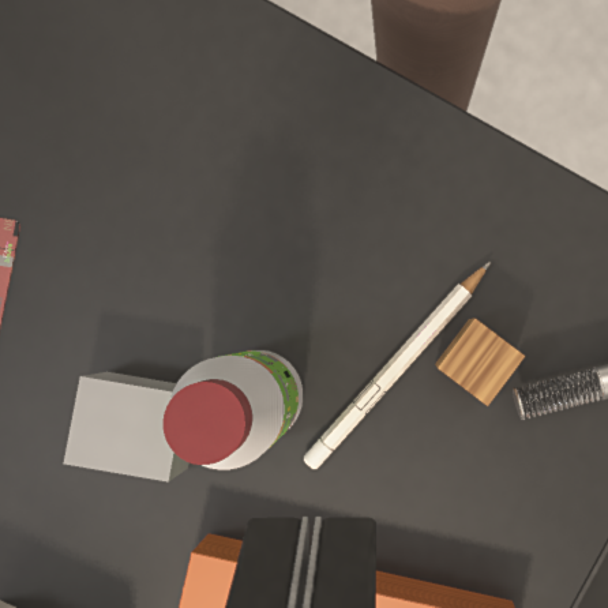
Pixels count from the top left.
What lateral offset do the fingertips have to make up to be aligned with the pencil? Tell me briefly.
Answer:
13 millimeters right, more or less.
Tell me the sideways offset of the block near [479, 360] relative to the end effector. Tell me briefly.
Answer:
From here, 53 millimeters right.
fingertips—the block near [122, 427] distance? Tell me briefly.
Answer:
Roughly 247 millimeters.
